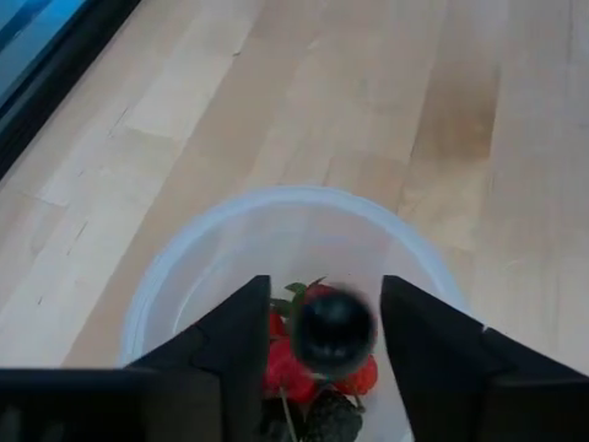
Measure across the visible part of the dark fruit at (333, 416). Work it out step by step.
Actual size ≈ 2.4 cm
Edge pixels: (307, 416), (360, 416)
Size in the image = 360 − 307 = 53 px
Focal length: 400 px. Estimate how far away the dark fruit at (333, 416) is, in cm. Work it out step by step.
Depth = focal length × actual size ÷ size in the image = 400 × 2.4 ÷ 53 = 18.1 cm
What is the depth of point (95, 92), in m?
0.282
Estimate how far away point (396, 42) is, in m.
0.304
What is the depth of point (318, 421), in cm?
17.0
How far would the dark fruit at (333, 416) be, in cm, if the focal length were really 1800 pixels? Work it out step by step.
Depth = focal length × actual size ÷ size in the image = 1800 × 2.4 ÷ 53 = 81.5 cm
